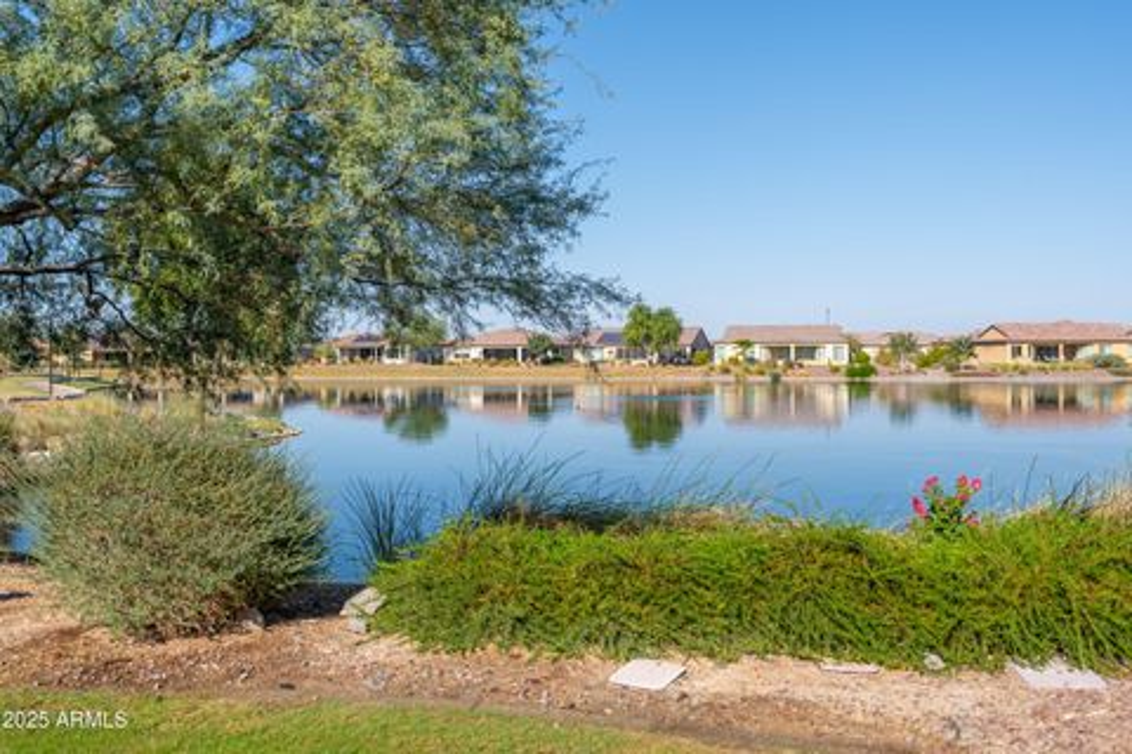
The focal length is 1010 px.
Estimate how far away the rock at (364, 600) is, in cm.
776.6
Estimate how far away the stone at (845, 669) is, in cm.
655.5
